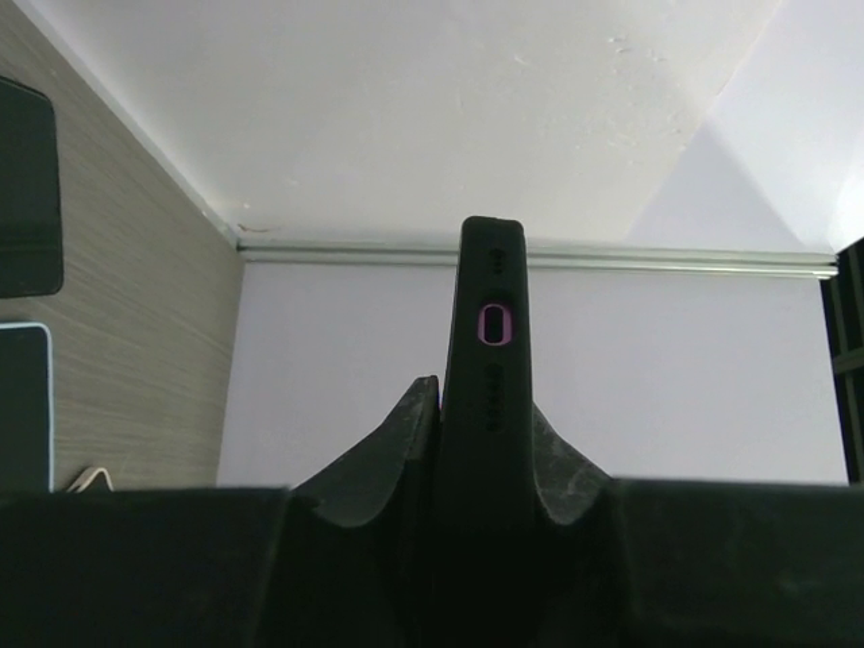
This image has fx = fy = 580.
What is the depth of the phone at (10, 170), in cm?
39.9
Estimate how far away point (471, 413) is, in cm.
9.0
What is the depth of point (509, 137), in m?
0.64
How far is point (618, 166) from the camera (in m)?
0.69
